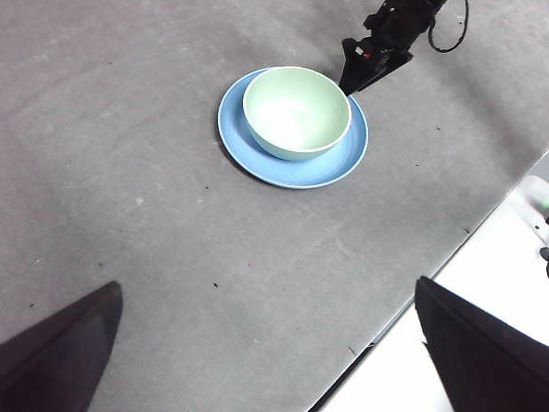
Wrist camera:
| the blue plate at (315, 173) left-right offset from the fingertips (millimetres) | 57 to the right |
| axial distance tip to the blue plate (millimetres) | 405 |
